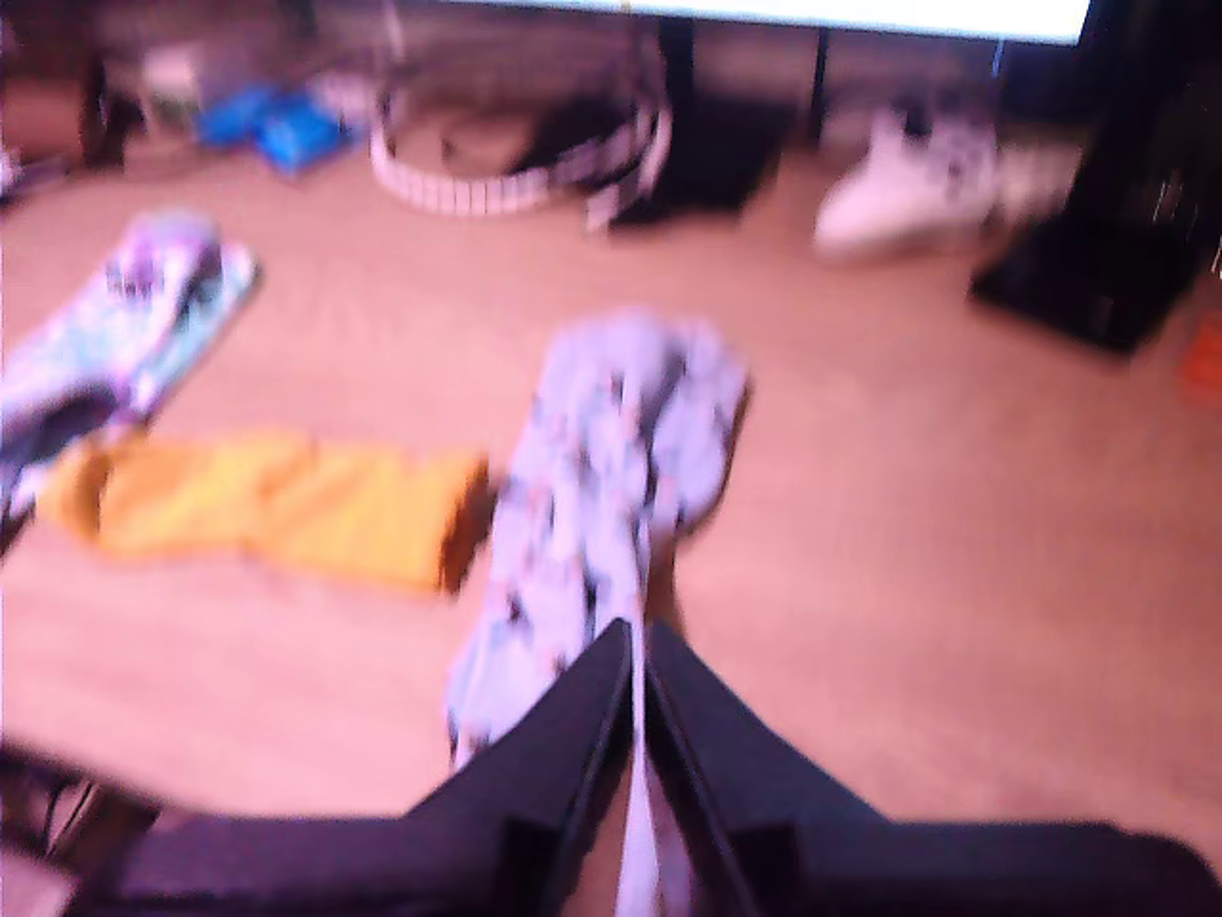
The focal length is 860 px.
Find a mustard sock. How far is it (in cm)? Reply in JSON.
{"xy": [367, 514], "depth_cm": 40.2}
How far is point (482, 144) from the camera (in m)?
0.671
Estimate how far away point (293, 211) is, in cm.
62.3
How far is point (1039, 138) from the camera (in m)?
0.516
